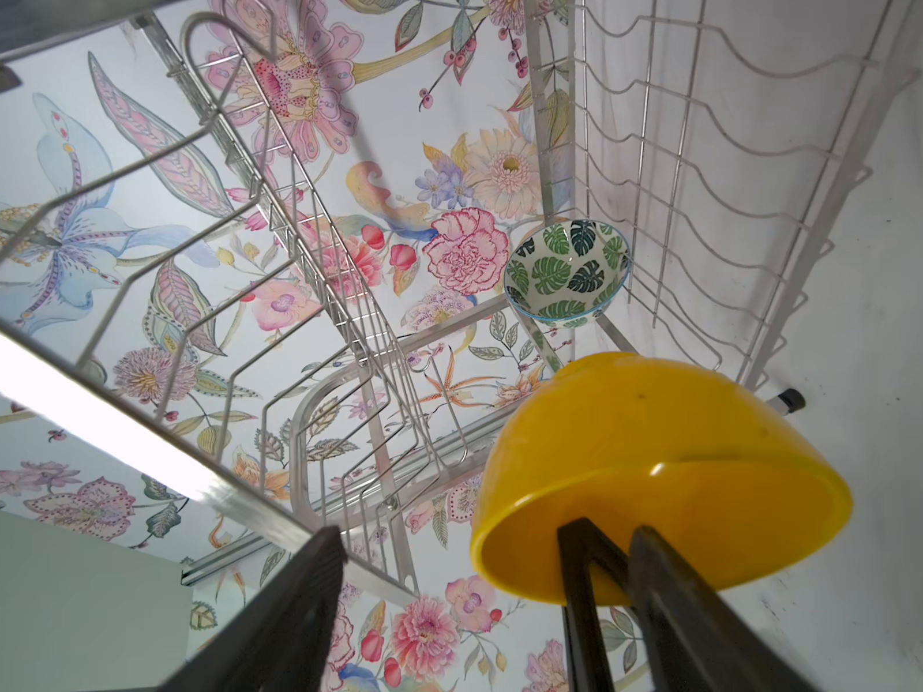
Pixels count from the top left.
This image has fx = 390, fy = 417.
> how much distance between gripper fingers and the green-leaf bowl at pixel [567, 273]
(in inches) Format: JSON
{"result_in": 14.1}
